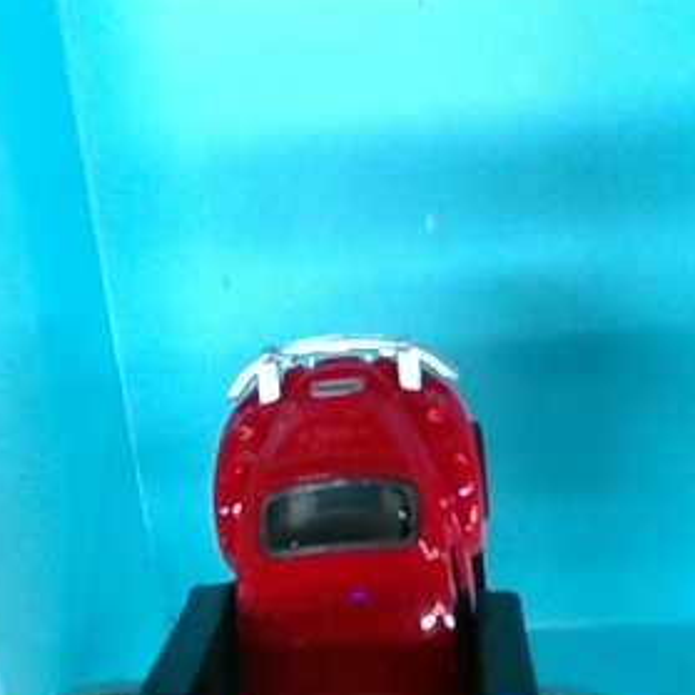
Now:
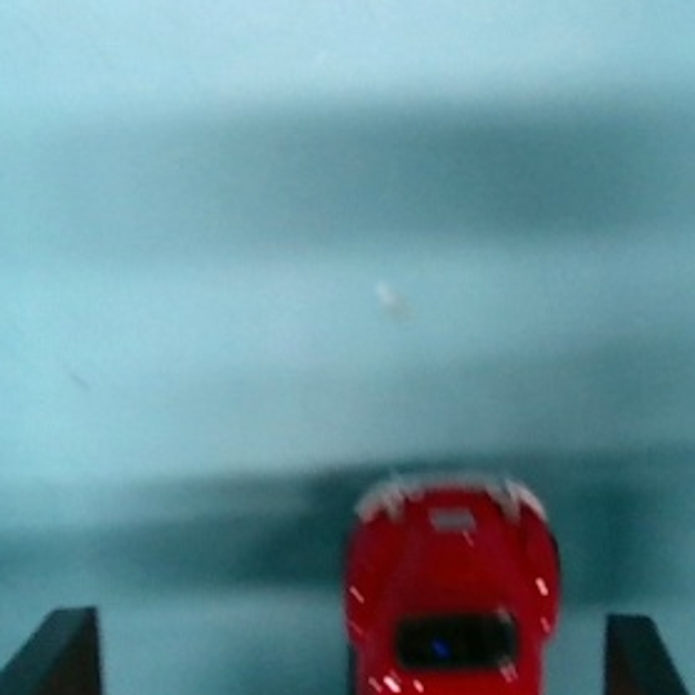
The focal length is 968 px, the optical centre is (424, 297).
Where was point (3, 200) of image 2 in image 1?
[186, 163]
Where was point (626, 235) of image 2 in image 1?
[596, 197]
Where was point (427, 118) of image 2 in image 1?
[463, 116]
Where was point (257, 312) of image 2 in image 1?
[347, 242]
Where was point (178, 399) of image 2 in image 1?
[291, 300]
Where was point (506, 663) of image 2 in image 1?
moved
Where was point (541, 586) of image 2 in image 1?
moved
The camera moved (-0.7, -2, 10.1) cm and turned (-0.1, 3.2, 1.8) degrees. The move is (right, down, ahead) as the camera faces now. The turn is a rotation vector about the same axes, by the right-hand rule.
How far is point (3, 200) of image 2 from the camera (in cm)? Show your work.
Match in image 1: (186, 163)
Lens distortion: small
Without the rotation = (186, 163) rotated by (0.1, -3.2, -1.8) degrees = (124, 168)
Shift in x = 124 - 3 = 121 px
Pixels from centre = 124 - 424 = -300 px
Depth = (focal length * move right - pixels from centre * move ahead) / shift = (968 * (-0.7) - (-300) * 10.1) / 121 = (-677.6 - (-3030)) / 121 = 2352.4 / 121 = 19.4 cm
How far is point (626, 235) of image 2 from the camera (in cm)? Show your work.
Match in image 1: (596, 197)
Lens distortion: small
Without the rotation = (596, 197) rotated by (0.1, -3.2, -1.8) degrees = (538, 192)
Shift in x = 538 - 626 = -88 px
Pixels from centre = 538 - 424 = 114 px
Depth = (focal length * move right - pixels from centre * move ahead) / shift = (968 * (-0.7) - 114 * 10.1) / (-88) = (-677.6 - 1151.4) / (-88) = -1829 / (-88) = 20.8 cm
